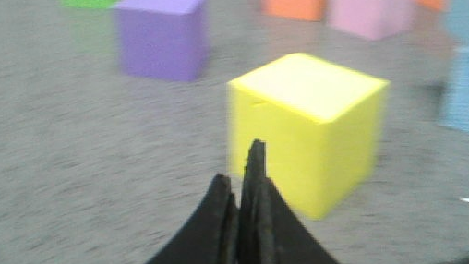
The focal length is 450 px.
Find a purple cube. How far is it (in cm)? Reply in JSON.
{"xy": [161, 22], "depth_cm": 34.8}
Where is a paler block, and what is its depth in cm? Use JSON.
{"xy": [315, 110], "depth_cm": 21.6}
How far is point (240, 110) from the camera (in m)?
0.245
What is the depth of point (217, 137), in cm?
30.4
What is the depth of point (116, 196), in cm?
24.9
